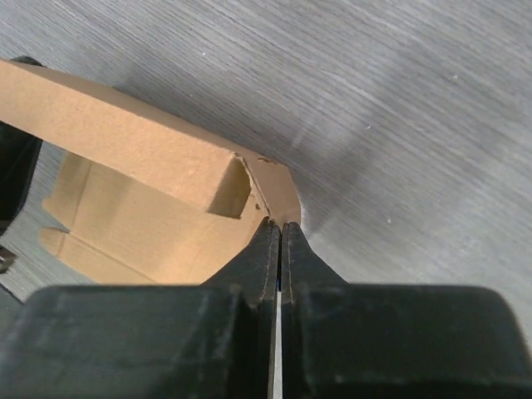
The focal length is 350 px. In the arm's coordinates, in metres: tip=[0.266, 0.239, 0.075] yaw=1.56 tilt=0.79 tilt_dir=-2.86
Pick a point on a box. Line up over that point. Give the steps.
Box: at (159, 200)
Where the gripper would land: (309, 203)
Error right in the picture ~ -0.098 m
Error up in the picture ~ -0.003 m
Picture right, in the arm's axes = (cos(yaw), sin(yaw)) = (cos(1.56), sin(1.56)) = (0.011, 1.000)
Picture up, in the arm's axes = (-sin(yaw), cos(yaw)) = (-1.000, 0.011)
Move = error right * picture right + error up * picture up = -0.098 * (0.011, 1.000) + (-0.003) * (-1.000, 0.011) = (0.002, -0.098) m
Target = tip + move = (0.266, 0.239) + (0.002, -0.098) = (0.268, 0.141) m
Length of the move = sqrt(0.002**2 + (-0.098)**2) = 0.098 m
Lined up to begin with (within 0.02 m)? 0.098 >= 0.02, so no
